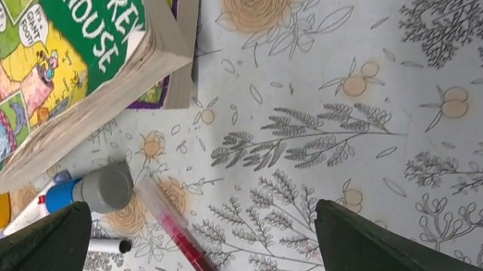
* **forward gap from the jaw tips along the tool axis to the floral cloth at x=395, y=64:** 0.084 metres.
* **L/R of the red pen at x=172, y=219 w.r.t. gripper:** Left.
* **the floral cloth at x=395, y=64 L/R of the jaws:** Right.
